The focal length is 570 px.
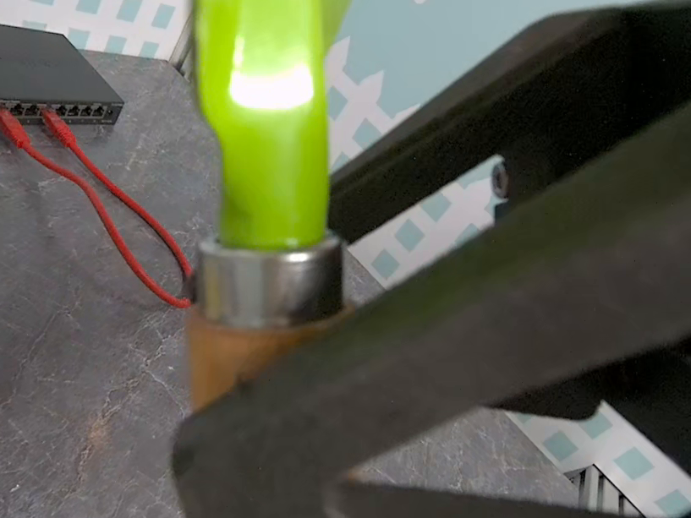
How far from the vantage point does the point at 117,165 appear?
511 millimetres

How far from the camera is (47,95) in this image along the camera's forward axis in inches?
18.42

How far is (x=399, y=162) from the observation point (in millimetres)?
92

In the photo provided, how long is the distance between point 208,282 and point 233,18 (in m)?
0.02

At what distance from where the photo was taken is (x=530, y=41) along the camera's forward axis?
0.10 m

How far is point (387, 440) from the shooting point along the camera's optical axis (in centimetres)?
5.4

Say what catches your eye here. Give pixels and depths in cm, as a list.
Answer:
- network switch (6, 71): 45.5 cm

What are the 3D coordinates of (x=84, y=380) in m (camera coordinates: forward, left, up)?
(0.323, 0.158, -0.069)

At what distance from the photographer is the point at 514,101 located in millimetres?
98

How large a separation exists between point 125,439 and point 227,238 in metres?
0.29

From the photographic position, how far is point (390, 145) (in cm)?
9.4

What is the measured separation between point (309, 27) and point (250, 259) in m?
0.02

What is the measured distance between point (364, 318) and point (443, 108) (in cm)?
5.3

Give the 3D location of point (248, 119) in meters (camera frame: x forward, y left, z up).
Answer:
(0.056, 0.010, 0.013)

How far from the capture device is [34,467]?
267 mm
